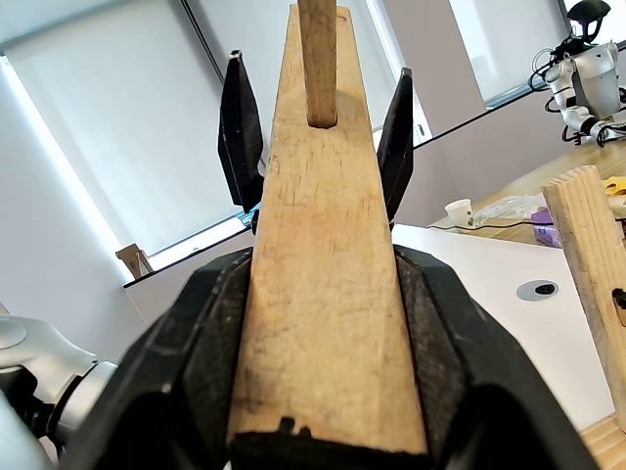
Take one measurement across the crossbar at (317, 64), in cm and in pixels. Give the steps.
Real size ≈ 1.2 cm
Edge pixels: (303, 64), (335, 64)
Size in pixels = 335 − 303 = 32 px
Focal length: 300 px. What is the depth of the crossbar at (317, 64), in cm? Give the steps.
Depth = focal length × real size ÷ size in pixels = 300 × 1.2 ÷ 32 = 11.2 cm
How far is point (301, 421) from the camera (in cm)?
6.3
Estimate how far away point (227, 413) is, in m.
0.065
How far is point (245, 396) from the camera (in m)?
0.066
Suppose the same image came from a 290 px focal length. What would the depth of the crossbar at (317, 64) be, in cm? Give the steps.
Depth = focal length × real size ÷ size in pixels = 290 × 1.2 ÷ 32 = 10.9 cm
